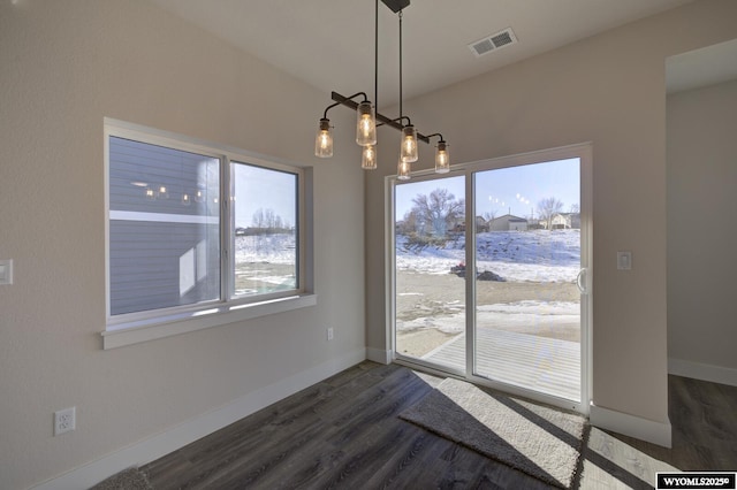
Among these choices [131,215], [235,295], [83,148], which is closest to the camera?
[83,148]

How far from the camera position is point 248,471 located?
1.94 m

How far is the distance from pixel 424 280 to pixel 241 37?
268cm

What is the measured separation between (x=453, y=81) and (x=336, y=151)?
1.30 metres

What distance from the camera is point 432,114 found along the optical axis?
3.23m

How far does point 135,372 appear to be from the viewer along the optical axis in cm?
197

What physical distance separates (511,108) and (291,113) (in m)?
1.93

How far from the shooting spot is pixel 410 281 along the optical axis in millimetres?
3545

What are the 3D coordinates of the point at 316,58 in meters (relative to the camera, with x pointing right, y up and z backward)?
(-0.43, 1.54, -2.63)

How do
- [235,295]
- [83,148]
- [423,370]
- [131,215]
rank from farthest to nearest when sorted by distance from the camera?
1. [423,370]
2. [235,295]
3. [131,215]
4. [83,148]

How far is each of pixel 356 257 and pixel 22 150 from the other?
8.67ft

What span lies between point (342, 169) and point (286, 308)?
60.6 inches

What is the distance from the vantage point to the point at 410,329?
11.7 ft

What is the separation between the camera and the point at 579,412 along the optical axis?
251cm

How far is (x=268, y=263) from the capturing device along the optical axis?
291 centimetres

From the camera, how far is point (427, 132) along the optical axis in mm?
3270

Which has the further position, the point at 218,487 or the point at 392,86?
the point at 392,86

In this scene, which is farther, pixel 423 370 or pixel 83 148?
pixel 423 370

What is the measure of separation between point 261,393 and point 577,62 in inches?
143

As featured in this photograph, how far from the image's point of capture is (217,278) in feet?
8.44

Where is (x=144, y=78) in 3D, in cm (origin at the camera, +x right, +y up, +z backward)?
(-140, 104, -200)

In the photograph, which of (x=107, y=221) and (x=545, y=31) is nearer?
(x=107, y=221)

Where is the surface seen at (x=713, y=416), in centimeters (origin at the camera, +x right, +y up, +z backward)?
(261, -130, -242)
